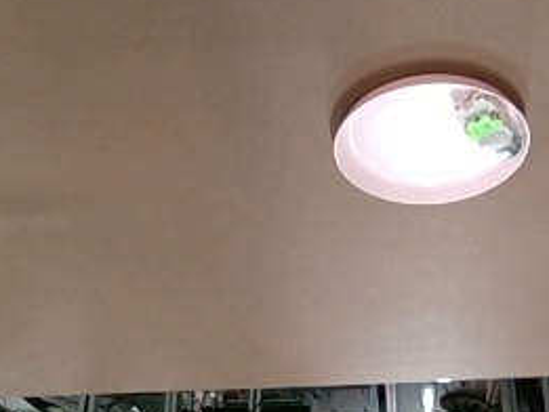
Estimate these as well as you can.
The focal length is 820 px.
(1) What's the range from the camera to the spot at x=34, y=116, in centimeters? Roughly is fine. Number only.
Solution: 77
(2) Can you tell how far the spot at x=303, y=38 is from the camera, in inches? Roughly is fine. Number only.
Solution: 26
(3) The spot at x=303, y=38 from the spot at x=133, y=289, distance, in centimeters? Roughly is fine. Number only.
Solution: 49
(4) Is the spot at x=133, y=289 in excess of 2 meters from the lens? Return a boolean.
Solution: false
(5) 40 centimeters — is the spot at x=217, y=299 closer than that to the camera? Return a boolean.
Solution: false
